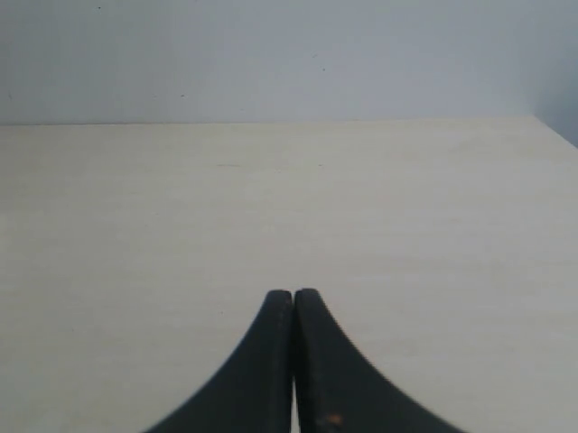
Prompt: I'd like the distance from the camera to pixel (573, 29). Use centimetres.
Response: 63.2 cm

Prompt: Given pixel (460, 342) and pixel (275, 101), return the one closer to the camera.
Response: pixel (460, 342)

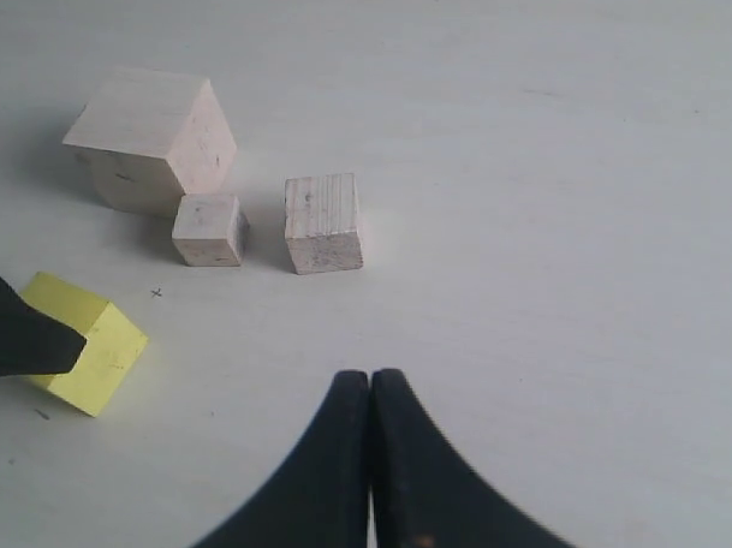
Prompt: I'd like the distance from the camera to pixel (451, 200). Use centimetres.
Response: 44.8 cm

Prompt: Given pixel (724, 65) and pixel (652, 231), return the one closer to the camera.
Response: pixel (652, 231)

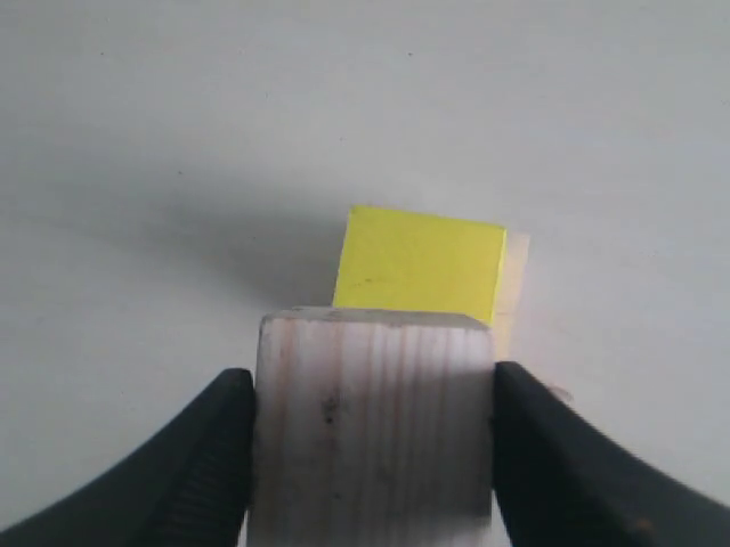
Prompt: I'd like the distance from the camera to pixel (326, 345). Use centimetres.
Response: 10.6 cm

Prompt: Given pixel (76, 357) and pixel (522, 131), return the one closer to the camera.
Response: pixel (522, 131)

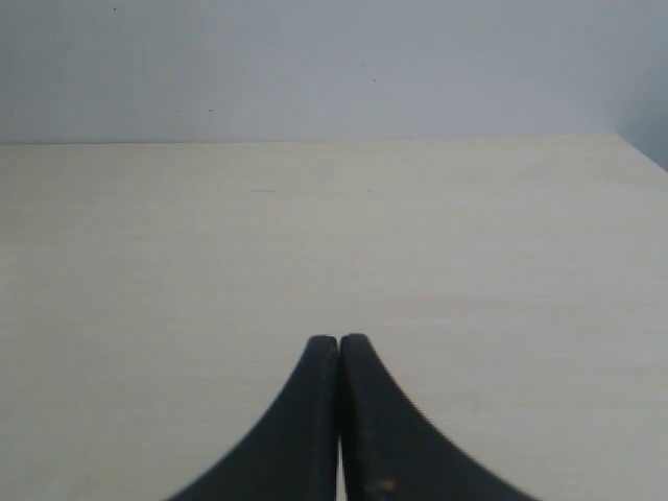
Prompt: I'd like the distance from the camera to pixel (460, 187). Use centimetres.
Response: 57.3 cm

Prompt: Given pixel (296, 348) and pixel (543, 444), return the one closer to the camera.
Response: pixel (543, 444)

